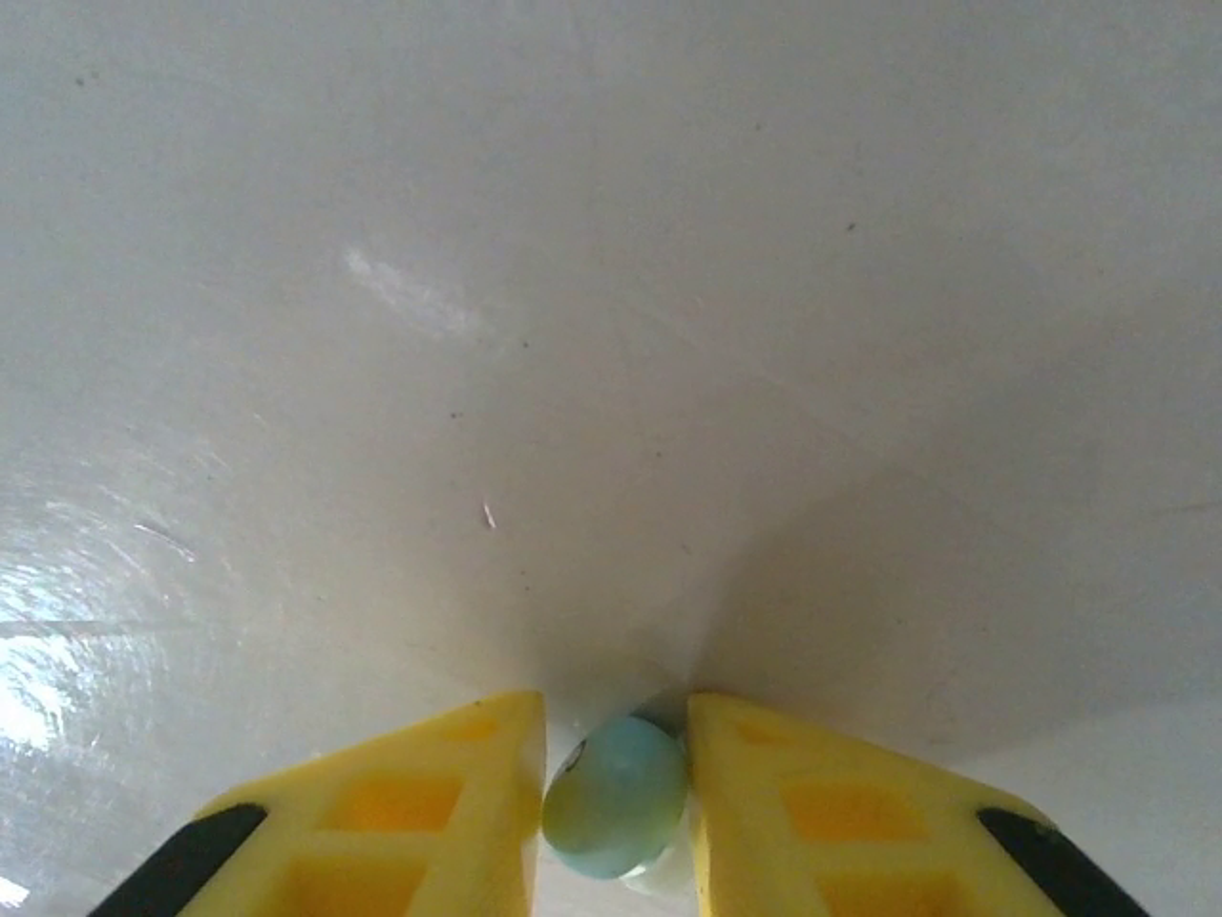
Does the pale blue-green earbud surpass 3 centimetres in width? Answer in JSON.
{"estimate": false}

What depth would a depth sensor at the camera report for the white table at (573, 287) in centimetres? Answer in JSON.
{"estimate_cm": 6.5}

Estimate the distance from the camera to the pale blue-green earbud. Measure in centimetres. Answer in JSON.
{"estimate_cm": 8.1}

